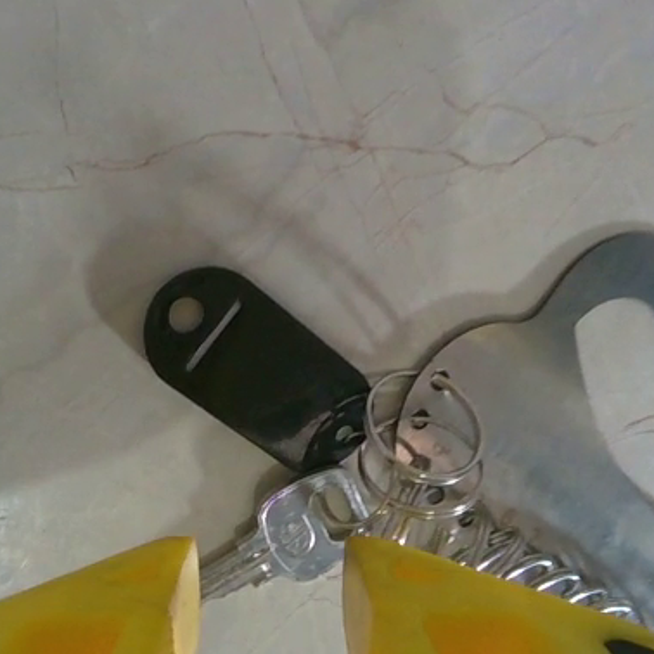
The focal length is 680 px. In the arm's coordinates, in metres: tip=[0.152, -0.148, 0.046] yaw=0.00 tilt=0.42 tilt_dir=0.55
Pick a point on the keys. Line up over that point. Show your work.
Keys: at (301, 523)
Spot straight below the gripper: (206, 474)
Offset right in the image ≈ 0.018 m
Offset up in the image ≈ -0.013 m
Image right, in the arm's axes = (cos(yaw), sin(yaw)) = (cos(0.00), sin(0.00)) = (1.000, 0.000)
Image up, in the arm's axes = (-sin(yaw), cos(yaw)) = (0.000, 1.000)
Move = offset right * image right + offset up * image up = 0.018 * (1.000, 0.000) + (-0.013) * (0.000, 1.000) = (0.018, -0.013) m
New position = tip + move = (0.152, -0.148) + (0.018, -0.013) = (0.170, -0.161) m
Distance to move = sqrt(0.018^2 + (-0.013)^2) = 0.022 m
Lined up before moving (within 0.02 m)? 0.022 >= 0.02, so no
